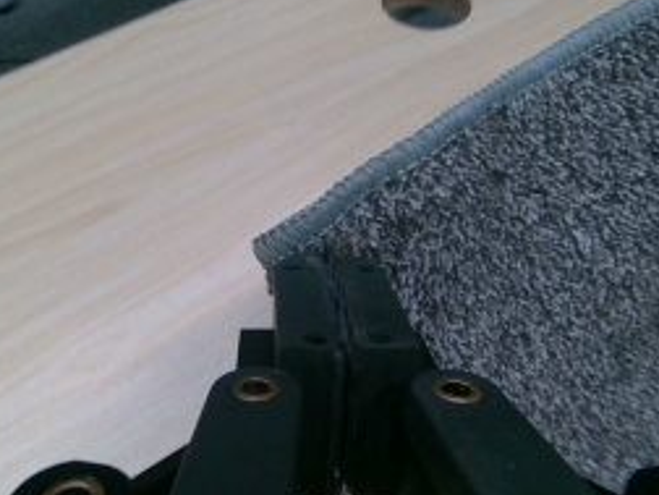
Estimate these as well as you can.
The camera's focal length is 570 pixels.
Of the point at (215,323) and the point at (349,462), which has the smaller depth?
point at (349,462)
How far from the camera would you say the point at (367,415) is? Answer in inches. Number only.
3.2
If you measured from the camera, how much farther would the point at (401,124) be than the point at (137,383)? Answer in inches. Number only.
3.1
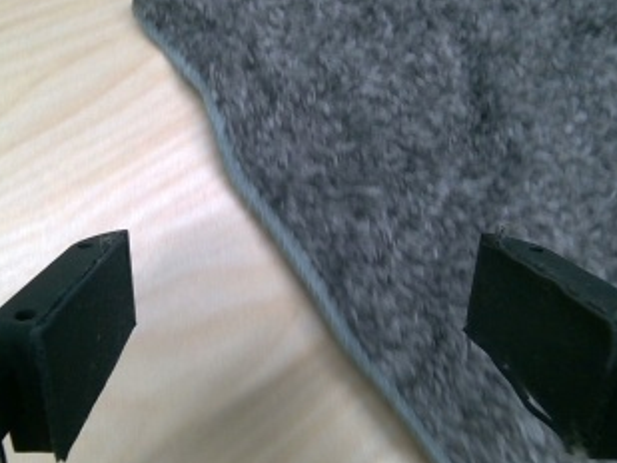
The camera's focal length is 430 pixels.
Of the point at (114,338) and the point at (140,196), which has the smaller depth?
point at (114,338)
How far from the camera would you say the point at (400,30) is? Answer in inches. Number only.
8.1
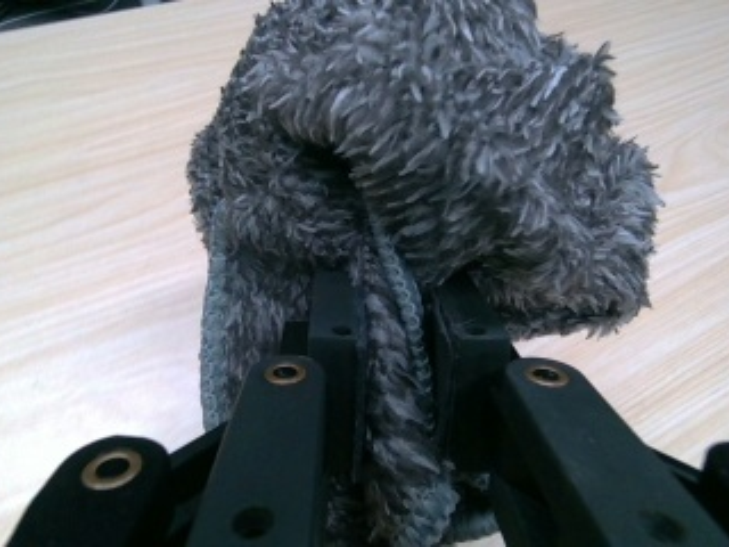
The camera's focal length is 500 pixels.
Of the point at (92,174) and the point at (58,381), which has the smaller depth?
point at (58,381)
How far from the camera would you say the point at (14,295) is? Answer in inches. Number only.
9.0
